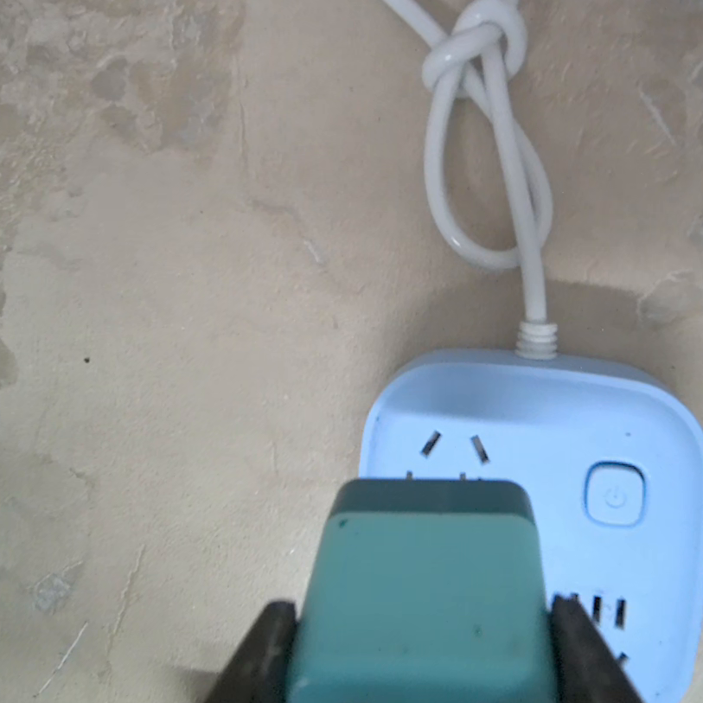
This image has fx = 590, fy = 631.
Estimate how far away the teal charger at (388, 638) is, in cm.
8.8
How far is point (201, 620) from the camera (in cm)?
21.4
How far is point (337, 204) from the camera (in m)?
0.192
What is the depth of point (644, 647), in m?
0.160
